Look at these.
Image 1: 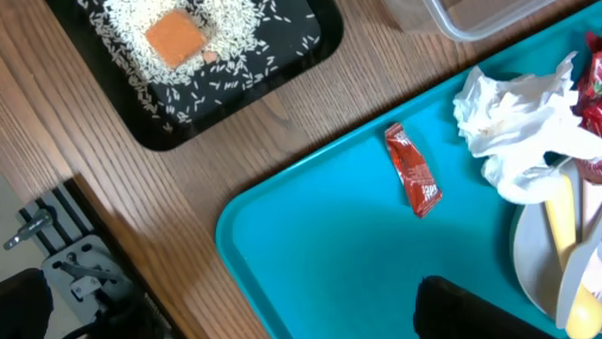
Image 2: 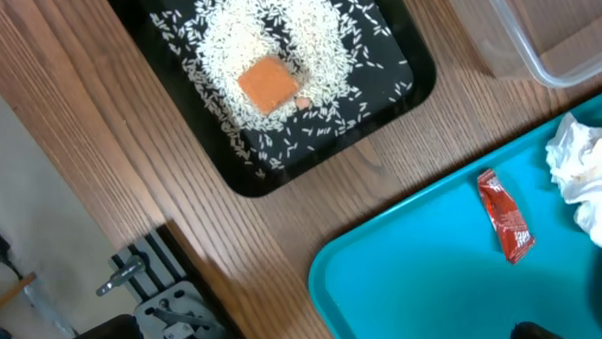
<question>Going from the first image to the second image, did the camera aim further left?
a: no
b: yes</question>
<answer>b</answer>
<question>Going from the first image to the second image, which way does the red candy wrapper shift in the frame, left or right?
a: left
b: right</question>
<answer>b</answer>
